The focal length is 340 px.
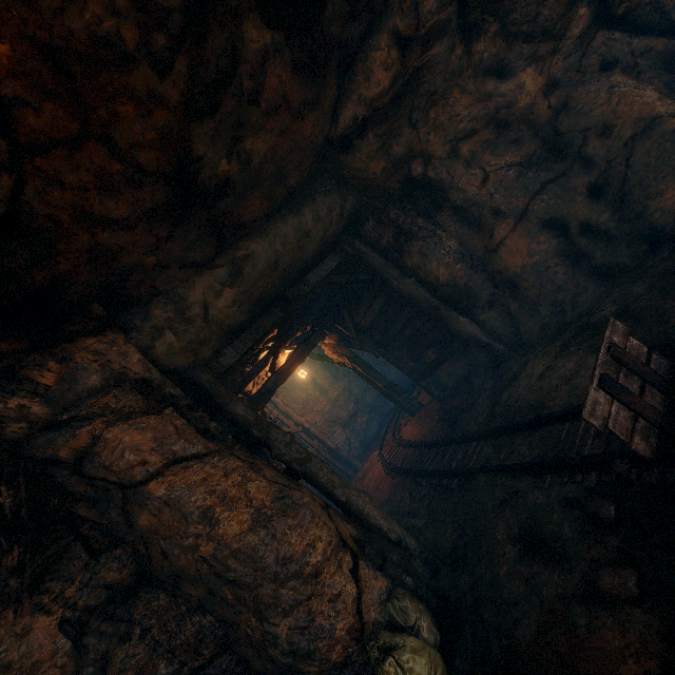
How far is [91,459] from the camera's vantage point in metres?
3.59

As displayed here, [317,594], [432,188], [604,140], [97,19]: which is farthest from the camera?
[432,188]

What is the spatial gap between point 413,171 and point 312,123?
9.07ft

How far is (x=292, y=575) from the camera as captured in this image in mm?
3467

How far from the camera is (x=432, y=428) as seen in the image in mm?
8180

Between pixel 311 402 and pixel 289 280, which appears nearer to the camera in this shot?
pixel 289 280

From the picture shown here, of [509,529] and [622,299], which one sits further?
[622,299]

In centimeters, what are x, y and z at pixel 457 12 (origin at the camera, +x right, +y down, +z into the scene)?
(176, -478, 495)

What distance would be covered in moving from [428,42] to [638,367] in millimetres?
5280

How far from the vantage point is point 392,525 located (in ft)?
15.5

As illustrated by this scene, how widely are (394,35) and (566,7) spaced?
282 centimetres

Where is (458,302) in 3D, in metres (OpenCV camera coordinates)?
(2.57, -0.75, 7.17)

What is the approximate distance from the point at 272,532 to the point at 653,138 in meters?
7.19

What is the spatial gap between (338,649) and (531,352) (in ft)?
17.6

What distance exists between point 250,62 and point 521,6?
475cm

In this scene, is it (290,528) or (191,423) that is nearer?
(290,528)

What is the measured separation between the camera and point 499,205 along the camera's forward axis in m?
6.30

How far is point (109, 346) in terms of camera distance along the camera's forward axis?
4.04 metres

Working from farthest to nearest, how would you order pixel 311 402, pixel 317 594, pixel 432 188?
1. pixel 311 402
2. pixel 432 188
3. pixel 317 594

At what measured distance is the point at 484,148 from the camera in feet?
21.1

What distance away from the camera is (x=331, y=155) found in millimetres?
6027

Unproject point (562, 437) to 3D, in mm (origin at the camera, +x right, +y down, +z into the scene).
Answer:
(2597, 1150, 3893)

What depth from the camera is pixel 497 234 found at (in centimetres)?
641
